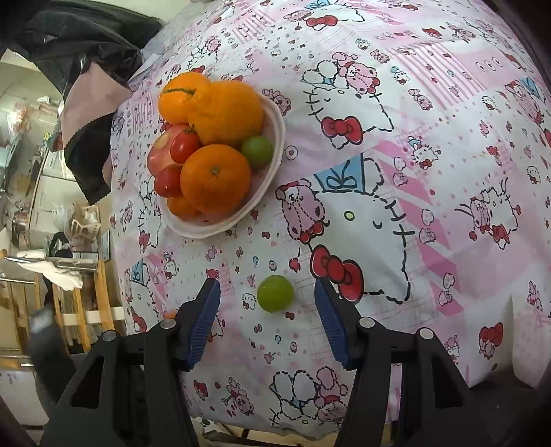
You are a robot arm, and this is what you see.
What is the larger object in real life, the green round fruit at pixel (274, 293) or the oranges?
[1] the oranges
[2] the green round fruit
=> 1
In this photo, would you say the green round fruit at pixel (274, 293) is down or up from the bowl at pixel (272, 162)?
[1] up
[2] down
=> 2
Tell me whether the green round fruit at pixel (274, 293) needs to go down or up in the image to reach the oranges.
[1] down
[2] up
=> 2
